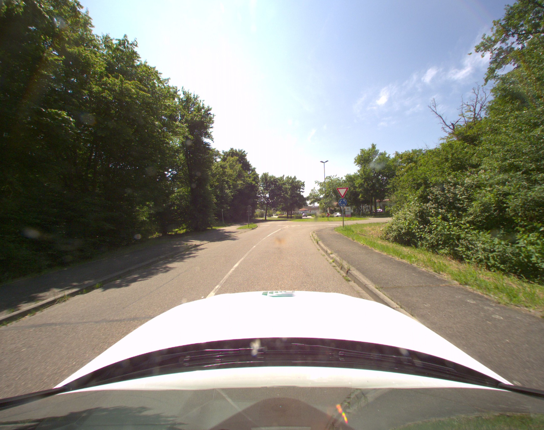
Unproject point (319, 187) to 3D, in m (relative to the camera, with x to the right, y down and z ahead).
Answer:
(13.02, -7.90, 61.27)

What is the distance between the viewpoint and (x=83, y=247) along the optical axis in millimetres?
8528

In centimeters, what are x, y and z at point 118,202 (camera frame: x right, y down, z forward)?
(-861, -60, 1113)

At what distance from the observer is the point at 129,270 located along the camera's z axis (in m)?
5.99

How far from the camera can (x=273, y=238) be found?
12.8 m

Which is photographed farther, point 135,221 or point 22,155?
point 135,221

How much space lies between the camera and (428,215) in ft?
30.9

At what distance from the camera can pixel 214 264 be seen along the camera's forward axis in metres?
6.36

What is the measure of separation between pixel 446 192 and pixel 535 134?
3.80 metres

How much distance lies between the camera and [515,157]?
6.77 meters

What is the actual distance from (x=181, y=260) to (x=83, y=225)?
18.0ft

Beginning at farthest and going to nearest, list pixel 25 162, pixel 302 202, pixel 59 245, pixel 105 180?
pixel 302 202, pixel 105 180, pixel 59 245, pixel 25 162

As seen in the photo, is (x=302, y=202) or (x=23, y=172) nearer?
(x=23, y=172)

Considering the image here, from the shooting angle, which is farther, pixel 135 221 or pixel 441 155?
pixel 135 221

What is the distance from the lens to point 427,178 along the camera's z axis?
10.1 metres

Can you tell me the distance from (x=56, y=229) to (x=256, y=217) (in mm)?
62360

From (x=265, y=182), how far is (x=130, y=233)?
32255 mm

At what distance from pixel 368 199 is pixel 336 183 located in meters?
12.9

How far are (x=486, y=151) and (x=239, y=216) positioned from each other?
32.5 m

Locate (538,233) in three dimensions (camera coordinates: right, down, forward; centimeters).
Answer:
(751, 55, 582)

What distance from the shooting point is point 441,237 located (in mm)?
8552

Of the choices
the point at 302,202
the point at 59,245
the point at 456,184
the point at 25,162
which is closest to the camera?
the point at 25,162

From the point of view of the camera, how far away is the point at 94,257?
31.7 feet
